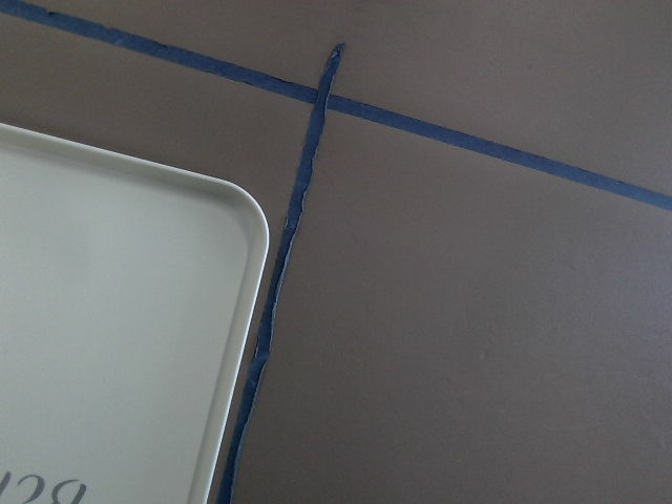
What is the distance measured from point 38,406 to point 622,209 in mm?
391

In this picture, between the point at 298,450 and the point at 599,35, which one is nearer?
the point at 298,450

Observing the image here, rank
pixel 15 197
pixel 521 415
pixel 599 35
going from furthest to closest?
1. pixel 599 35
2. pixel 521 415
3. pixel 15 197

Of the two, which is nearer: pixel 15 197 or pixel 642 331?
pixel 15 197

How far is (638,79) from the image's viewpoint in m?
0.353

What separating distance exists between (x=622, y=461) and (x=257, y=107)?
33.8 cm

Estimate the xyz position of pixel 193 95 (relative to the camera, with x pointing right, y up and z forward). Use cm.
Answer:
(-8.6, 9.6, 29.5)

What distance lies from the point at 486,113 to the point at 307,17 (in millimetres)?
134

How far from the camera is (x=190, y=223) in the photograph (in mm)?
287

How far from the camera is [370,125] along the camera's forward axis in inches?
12.37

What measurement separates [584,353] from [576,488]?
0.090 m

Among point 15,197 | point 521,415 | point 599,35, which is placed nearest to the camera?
point 15,197

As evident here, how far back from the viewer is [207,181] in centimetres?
28.4

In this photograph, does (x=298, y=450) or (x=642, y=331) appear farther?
(x=642, y=331)

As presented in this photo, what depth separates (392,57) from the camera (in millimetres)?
320

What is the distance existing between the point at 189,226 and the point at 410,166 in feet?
0.470

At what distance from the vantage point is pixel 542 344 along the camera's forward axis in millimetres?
327

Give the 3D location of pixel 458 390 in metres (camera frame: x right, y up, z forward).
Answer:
(0.078, -0.087, 0.314)

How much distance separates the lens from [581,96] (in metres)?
0.344

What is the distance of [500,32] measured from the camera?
0.335 m

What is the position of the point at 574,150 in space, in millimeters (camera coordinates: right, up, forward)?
(166, 73, 340)

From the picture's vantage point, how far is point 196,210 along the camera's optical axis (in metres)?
0.288

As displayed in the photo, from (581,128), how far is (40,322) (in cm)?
36.6
